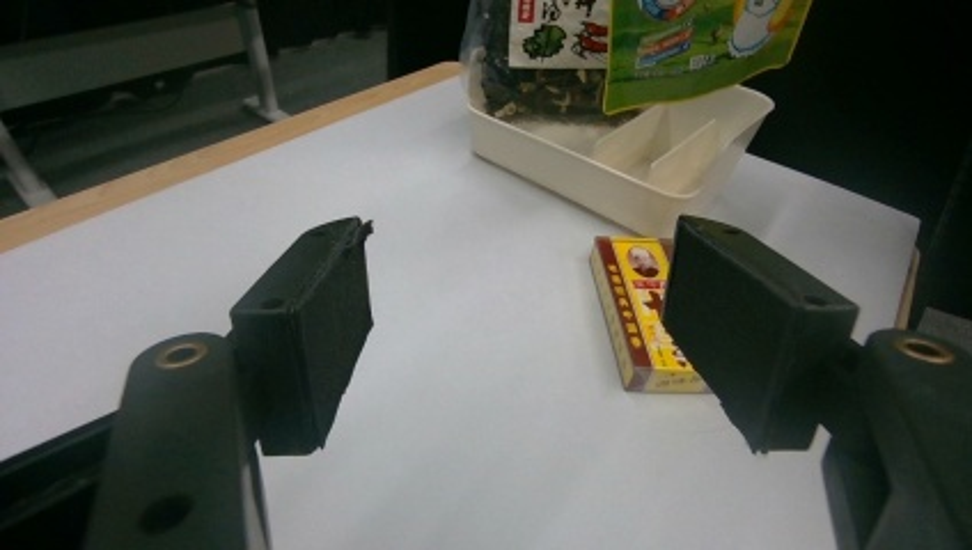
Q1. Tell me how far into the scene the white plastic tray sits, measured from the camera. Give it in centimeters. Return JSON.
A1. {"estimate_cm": 39.6}

